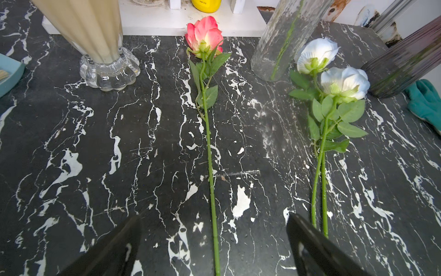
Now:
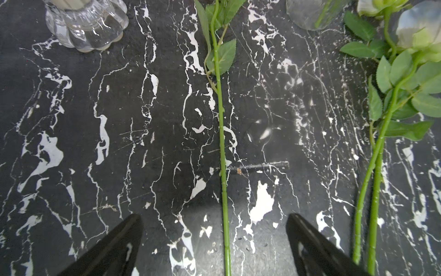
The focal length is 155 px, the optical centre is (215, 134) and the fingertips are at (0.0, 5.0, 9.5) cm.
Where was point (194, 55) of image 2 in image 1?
[188, 95]
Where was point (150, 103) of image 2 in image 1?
[154, 128]
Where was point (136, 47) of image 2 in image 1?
[145, 88]
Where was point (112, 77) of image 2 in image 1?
[126, 109]
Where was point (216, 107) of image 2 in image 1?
[204, 131]
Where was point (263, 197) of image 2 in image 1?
[242, 198]
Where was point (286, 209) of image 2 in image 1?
[260, 207]
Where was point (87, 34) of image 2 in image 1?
[111, 79]
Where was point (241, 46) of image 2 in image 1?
[221, 90]
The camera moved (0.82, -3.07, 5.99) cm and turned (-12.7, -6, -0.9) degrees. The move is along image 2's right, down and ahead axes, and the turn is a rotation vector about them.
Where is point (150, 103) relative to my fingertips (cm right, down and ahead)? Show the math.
Same point in image 1: (154, 128)
Lens distortion: small
Without the rotation = (154, 128) rotated by (12.7, 6, 0.9) degrees = (171, 93)
Disparity in x = 171 - 150 = 21 px
Pixels from centre = 171 - 215 = -44 px
Depth = (focal length * move right - pixels from centre * move ahead) / disparity = (155 * 0.82 - (-44) * 5.99) / 21 = (127.1 - (-263.56)) / 21 = 390.66 / 21 = 18.6 cm
Right of the camera ~ -7.9 cm
Down from the camera ~ -3.5 cm
Offset = (right, down, depth) - fingertips = (-7.9, -3.5, 18.6) - (0.0, 5.0, 9.5) = (-7.9, -8.5, 9.1) cm
Between the fingers? no
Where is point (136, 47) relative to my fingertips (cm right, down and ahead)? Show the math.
Same point in image 1: (145, 88)
Lens distortion: small
Without the rotation = (145, 88) rotated by (12.7, 6, 0.9) degrees = (159, 49)
Disparity in x = 159 - 136 = 23 px
Pixels from centre = 159 - 215 = -56 px
Depth = (focal length * move right - pixels from centre * move ahead) / disparity = (155 * 0.82 - (-56) * 5.99) / 23 = (127.1 - (-335.44)) / 23 = 462.54 / 23 = 20.1 cm
Right of the camera ~ -10.3 cm
Down from the camera ~ -10.7 cm
Offset = (right, down, depth) - fingertips = (-10.3, -10.7, 20.1) - (0.0, 5.0, 9.5) = (-10.3, -15.7, 10.6) cm
Between the fingers? no
